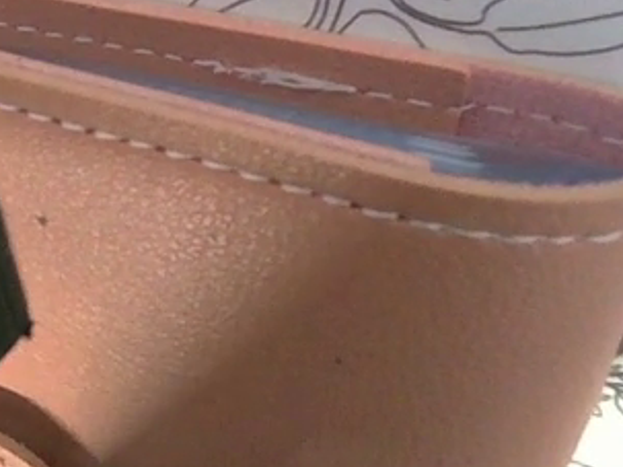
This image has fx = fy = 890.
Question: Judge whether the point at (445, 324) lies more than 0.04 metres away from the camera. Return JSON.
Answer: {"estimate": true}

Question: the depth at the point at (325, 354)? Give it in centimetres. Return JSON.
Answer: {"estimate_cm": 7.1}

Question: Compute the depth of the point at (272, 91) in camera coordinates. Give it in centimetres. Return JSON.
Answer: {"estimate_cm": 7.8}

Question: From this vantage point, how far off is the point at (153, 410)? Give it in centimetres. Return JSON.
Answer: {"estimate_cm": 8.1}

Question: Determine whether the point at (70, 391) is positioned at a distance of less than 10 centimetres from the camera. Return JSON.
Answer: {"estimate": true}

